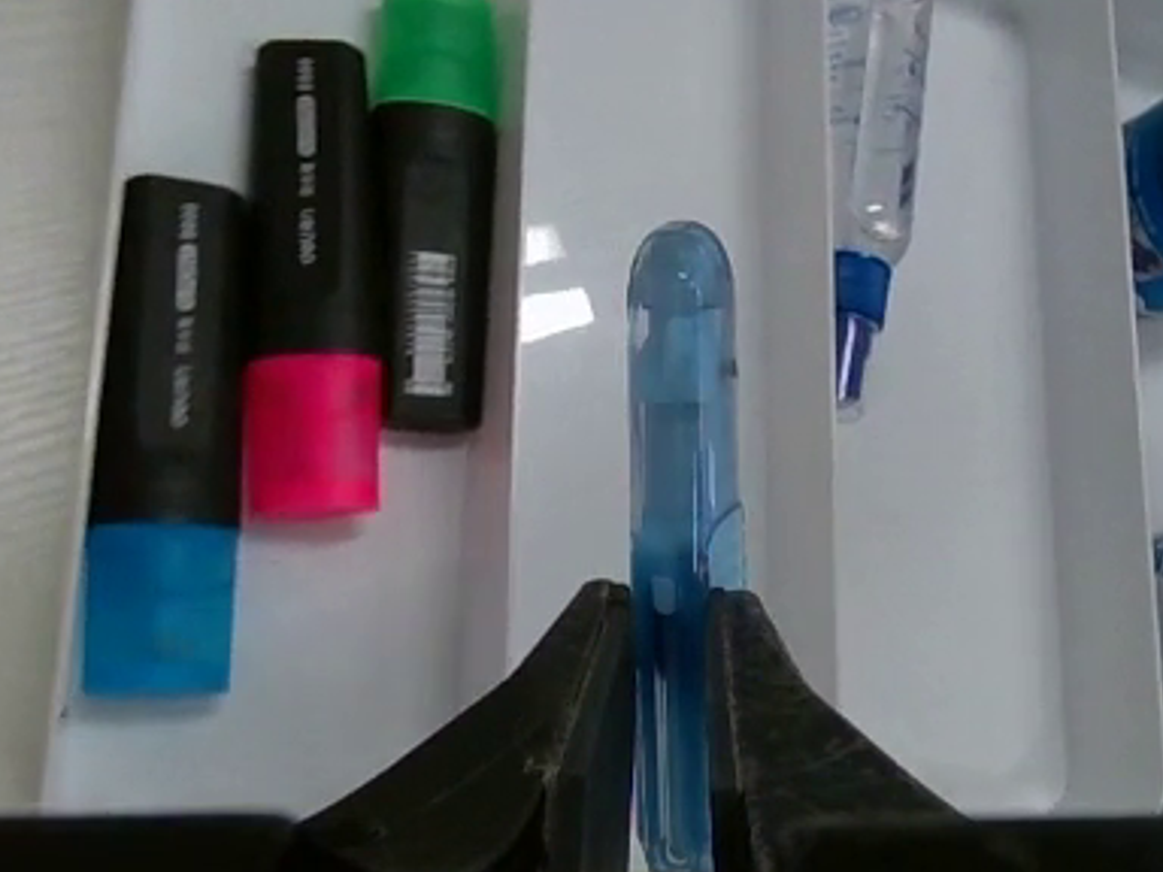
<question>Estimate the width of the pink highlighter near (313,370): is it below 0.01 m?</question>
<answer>No.</answer>
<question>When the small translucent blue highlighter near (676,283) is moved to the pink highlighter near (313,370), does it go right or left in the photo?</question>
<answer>left</answer>
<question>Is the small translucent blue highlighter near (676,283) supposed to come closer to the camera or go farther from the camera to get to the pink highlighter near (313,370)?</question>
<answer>farther</answer>
